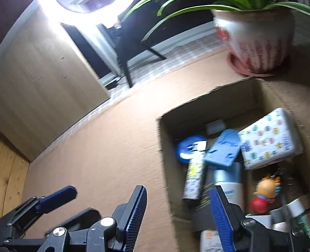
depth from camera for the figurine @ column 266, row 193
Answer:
15.5 centimetres.
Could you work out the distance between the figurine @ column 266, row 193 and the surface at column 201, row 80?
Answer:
28.2 centimetres.
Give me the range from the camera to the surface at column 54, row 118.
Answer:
56.4 centimetres.
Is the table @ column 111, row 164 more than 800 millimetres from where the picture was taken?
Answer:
No.
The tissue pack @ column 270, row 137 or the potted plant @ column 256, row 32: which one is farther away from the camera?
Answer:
The potted plant.
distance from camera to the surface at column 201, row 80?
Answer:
36.8 centimetres.
